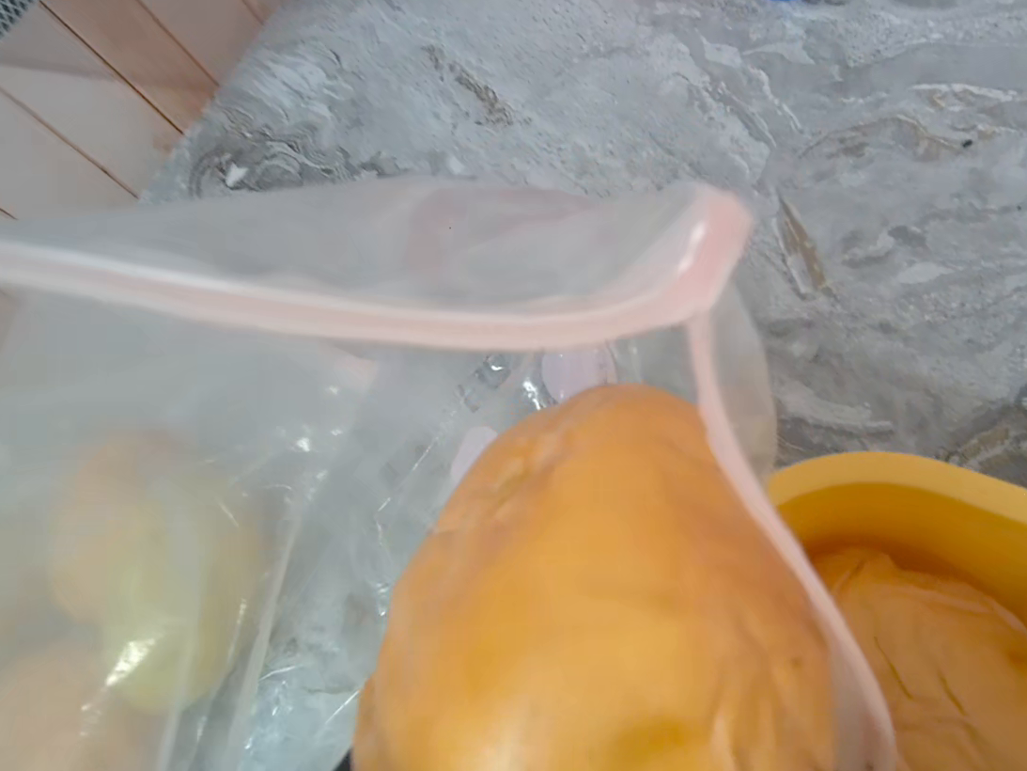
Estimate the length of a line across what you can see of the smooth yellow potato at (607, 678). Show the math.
Real span ≈ 5.4 cm
Edge pixels: (370, 678), (830, 678)
Span in the image = 830 - 370 = 460 px
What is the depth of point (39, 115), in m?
0.493
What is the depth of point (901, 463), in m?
0.156
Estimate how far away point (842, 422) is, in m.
0.237
